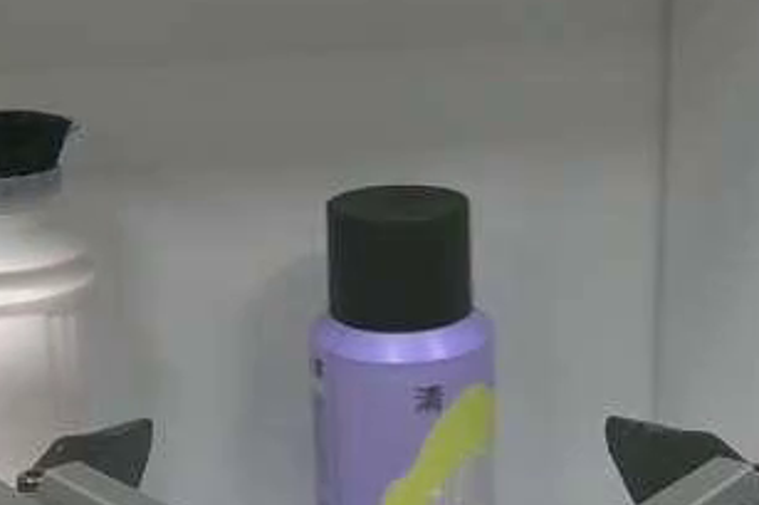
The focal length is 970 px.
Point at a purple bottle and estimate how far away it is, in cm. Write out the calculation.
Location: (401, 355)
Endpoints: (312, 353), (493, 353)
Span in the image = 493 − 312 = 181 px
Actual span ≈ 4.2 cm
Depth = focal length × actual span / span in the image = 970 × 4.2 / 181 = 22.5 cm
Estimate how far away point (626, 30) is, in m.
0.27
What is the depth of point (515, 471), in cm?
29.3
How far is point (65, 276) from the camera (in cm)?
19.8
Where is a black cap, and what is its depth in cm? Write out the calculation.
Location: (394, 236)
Endpoints: (397, 186), (401, 329)
Span in the image = √((401 − 397)² + (329 − 186)²) = 143 px
Actual span ≈ 3.4 cm
Depth = focal length × actual span / span in the image = 970 × 3.4 / 143 = 23.1 cm
